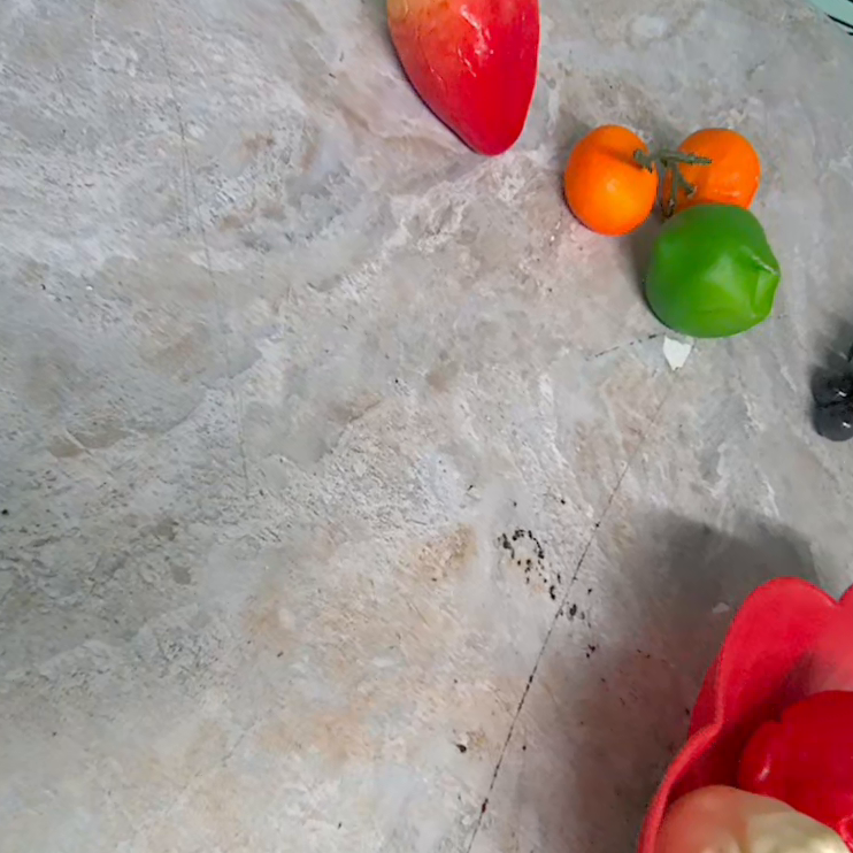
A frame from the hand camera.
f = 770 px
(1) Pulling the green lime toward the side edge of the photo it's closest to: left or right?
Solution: right
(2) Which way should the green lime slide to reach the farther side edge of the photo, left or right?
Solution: left
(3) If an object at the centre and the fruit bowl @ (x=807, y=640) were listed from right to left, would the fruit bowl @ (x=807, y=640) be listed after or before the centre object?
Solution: before
